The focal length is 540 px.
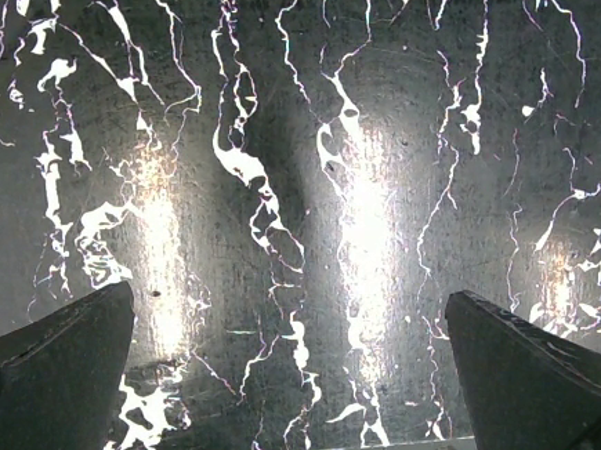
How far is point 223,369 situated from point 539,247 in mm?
195

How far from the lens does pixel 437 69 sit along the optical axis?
0.939 feet

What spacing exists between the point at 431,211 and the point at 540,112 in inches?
3.16

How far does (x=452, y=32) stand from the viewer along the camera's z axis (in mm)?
283

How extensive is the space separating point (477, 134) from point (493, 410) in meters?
0.206

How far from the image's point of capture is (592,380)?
8.5cm

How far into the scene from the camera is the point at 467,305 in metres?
0.136

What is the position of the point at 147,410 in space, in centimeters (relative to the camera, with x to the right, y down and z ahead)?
(-8.9, 10.8, 31.0)

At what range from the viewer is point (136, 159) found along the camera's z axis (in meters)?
0.284

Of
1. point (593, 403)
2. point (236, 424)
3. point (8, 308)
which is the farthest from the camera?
point (236, 424)

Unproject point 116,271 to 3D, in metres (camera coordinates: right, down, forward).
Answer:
(-0.101, 0.025, 0.294)

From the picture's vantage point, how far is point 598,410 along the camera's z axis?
7.8 cm

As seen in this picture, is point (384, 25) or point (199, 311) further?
point (199, 311)

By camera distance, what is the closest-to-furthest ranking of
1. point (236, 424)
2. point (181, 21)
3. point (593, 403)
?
1. point (593, 403)
2. point (181, 21)
3. point (236, 424)

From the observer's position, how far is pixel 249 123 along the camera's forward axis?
28.5 centimetres

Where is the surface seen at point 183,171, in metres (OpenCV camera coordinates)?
(-0.062, -0.028, 0.287)

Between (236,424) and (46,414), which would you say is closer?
(46,414)

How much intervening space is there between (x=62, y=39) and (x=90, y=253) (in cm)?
11.1

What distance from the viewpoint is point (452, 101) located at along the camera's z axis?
0.951ft

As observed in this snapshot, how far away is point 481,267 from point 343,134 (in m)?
0.111

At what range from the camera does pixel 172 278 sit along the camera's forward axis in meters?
0.297

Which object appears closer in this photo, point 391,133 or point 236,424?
point 391,133

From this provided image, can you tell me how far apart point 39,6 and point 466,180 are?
9.42 inches
